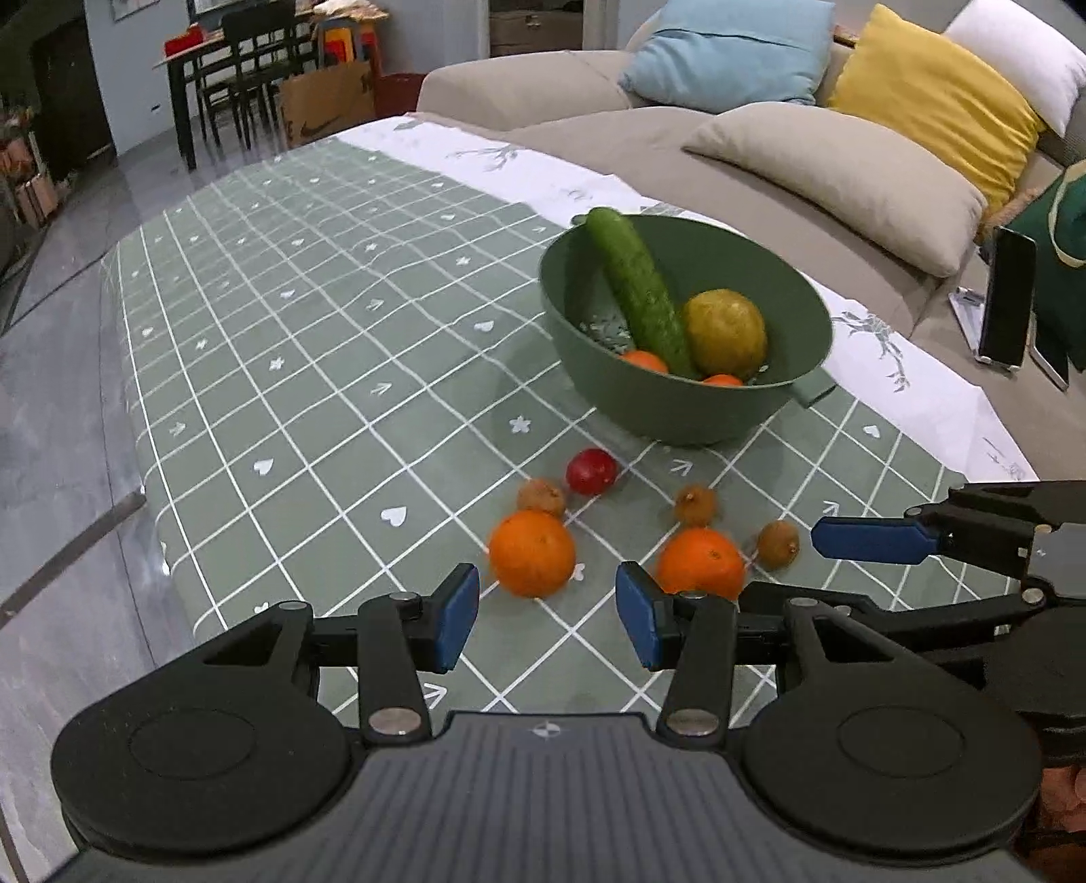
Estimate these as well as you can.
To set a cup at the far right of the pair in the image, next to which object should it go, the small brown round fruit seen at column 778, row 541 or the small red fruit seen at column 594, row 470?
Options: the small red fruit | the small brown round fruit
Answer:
the small brown round fruit
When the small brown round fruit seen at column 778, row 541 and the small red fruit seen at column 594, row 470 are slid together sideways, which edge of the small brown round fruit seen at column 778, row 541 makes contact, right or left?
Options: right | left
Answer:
left
